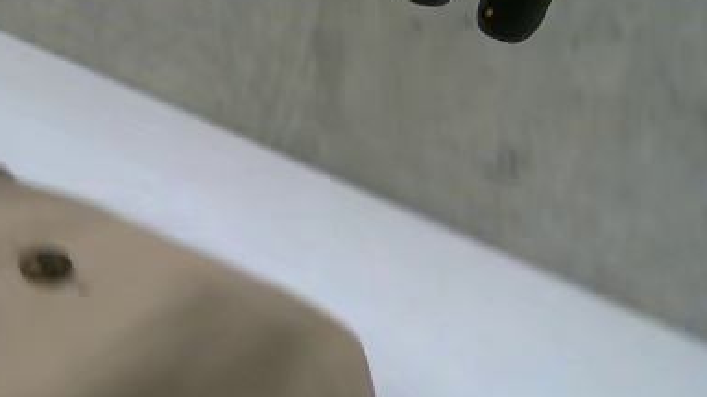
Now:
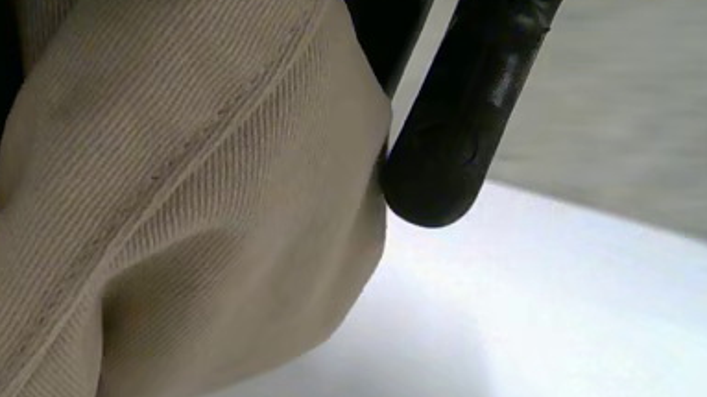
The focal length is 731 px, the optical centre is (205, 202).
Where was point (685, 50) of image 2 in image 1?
out of view
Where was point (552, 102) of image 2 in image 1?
out of view
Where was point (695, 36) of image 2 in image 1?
out of view
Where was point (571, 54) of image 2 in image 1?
out of view
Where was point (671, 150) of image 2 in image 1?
out of view
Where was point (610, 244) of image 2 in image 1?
out of view
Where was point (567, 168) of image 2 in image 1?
out of view
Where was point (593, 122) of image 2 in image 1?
out of view
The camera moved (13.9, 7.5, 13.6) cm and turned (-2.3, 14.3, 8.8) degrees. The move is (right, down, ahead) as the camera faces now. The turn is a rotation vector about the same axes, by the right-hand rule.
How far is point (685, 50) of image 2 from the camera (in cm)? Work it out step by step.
Match in image 1: out of view, so can't triangulate
Estimated depth ≈ 42.8 cm
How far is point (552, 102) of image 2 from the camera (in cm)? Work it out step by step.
Match in image 1: out of view, so can't triangulate
Estimated depth ≈ 45.7 cm
